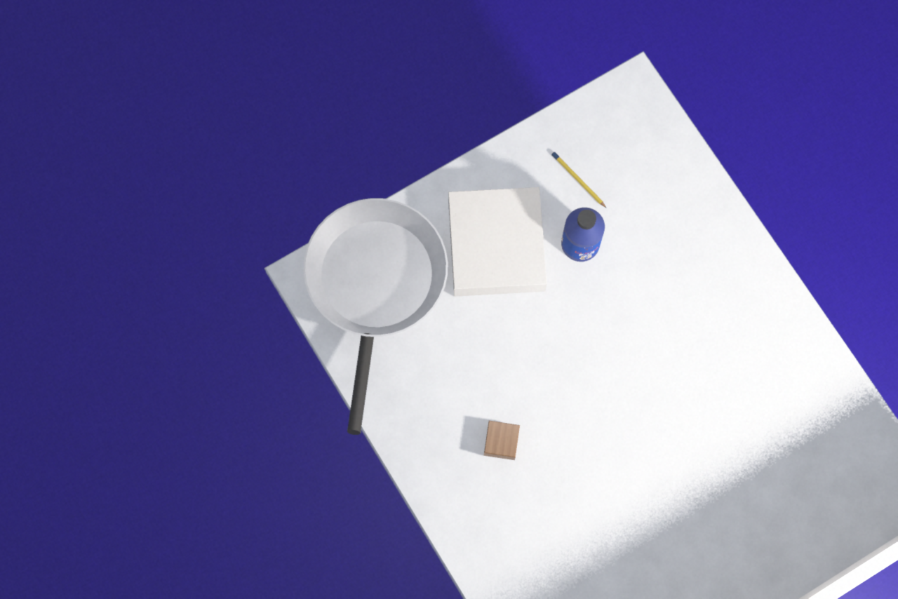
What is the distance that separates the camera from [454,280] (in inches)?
111.77

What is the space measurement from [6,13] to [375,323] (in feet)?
4.748

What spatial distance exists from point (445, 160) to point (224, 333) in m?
0.605

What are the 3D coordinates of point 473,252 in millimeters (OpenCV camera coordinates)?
(41, -79, 2852)

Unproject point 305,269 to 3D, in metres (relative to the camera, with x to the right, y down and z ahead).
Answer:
(-0.238, -0.049, 2.846)

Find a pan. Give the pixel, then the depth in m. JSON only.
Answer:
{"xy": [374, 276], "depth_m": 2.885}

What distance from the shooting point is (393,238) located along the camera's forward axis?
2903mm

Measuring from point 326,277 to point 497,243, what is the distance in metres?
0.294

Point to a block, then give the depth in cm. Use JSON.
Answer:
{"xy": [501, 440], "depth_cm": 278.7}

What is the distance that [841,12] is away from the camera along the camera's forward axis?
3.819 meters

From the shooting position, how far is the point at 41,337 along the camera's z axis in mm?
3612

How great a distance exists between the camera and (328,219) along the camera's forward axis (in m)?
2.871

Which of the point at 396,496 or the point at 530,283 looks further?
the point at 396,496

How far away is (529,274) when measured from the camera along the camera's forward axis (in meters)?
2.842

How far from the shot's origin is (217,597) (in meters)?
3.468

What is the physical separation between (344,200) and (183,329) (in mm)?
442

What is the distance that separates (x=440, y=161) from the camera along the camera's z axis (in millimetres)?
3721

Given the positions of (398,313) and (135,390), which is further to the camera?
(135,390)
